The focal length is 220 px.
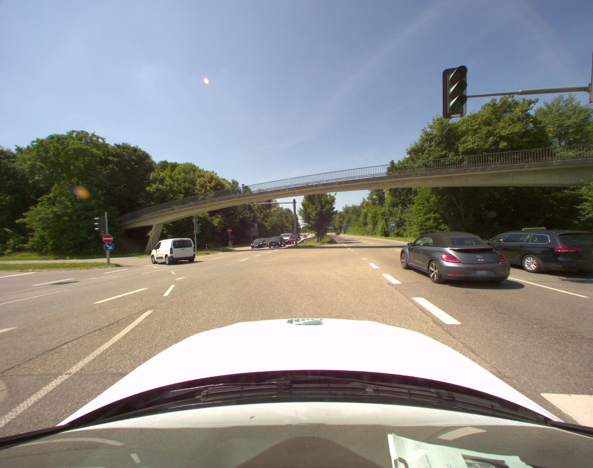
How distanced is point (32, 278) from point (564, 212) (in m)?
46.4

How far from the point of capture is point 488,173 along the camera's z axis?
1698 cm

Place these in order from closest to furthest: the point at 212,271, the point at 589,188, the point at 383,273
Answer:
the point at 383,273 → the point at 212,271 → the point at 589,188

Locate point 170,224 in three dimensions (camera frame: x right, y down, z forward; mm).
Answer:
(-20182, -1549, 36615)

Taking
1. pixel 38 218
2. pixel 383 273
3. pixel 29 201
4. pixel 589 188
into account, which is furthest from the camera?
pixel 29 201

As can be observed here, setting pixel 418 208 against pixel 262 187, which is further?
pixel 418 208

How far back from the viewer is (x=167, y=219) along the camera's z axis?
1279 inches

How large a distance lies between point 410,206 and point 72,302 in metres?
38.8

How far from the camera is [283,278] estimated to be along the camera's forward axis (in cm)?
789

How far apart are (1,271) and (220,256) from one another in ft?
48.0

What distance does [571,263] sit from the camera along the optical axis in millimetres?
6422

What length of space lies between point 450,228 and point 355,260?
20109mm

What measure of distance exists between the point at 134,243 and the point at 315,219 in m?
31.3

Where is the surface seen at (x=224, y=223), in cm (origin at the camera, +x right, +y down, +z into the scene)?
(-1469, -215, 4668)

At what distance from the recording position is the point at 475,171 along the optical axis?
653 inches

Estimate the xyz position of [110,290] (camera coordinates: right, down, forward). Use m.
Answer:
(-6.17, 1.86, 7.64)

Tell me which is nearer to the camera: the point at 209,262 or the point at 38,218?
the point at 209,262

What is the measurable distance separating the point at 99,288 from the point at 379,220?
5070 cm

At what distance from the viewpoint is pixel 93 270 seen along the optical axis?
15214 mm

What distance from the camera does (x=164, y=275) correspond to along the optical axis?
1044cm

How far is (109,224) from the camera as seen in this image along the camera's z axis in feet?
114

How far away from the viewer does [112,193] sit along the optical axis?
40.7m

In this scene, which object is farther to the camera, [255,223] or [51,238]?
[255,223]
